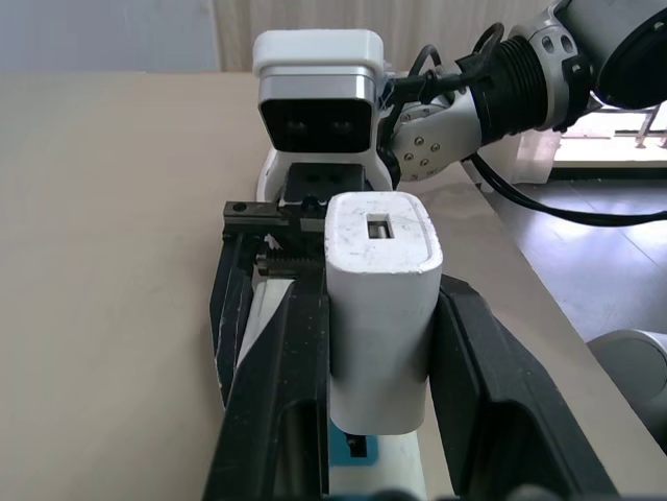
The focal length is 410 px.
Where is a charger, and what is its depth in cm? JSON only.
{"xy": [383, 310], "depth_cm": 7.8}
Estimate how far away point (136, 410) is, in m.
0.168
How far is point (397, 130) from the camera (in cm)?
24.5
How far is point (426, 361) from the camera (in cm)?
8.7
